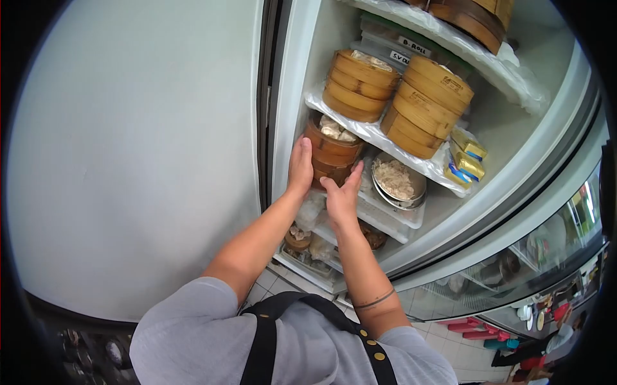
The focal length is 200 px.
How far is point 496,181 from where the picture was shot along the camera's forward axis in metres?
0.253

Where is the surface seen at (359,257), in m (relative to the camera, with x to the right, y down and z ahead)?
(0.093, 0.133, 0.370)

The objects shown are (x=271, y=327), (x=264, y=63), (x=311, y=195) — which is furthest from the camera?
(x=311, y=195)

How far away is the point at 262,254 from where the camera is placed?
38.9 cm

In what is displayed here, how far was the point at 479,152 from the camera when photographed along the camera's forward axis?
1.028 feet

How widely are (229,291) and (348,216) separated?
0.253 m

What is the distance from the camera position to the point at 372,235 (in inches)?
28.89

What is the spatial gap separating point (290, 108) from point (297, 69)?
3.81 inches

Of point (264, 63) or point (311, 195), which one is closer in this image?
point (264, 63)

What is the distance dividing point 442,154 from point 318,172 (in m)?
0.309

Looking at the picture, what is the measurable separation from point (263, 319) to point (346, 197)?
26.8 cm

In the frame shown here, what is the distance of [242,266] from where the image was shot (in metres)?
0.354

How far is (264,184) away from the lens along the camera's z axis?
60.4 cm

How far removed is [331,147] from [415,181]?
264mm

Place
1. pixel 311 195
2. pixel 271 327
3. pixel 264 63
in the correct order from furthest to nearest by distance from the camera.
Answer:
pixel 311 195 > pixel 264 63 > pixel 271 327

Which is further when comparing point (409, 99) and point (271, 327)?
point (409, 99)

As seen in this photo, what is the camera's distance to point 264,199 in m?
0.665

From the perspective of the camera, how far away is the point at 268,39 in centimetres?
25.8

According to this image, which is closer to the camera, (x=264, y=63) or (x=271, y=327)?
(x=271, y=327)

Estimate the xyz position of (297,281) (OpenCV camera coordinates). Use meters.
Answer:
(-0.109, 0.648, 1.305)

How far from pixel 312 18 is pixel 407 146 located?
30.6cm

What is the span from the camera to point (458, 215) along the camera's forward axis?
0.364 m

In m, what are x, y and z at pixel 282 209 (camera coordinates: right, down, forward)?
(-0.066, 0.041, 0.427)
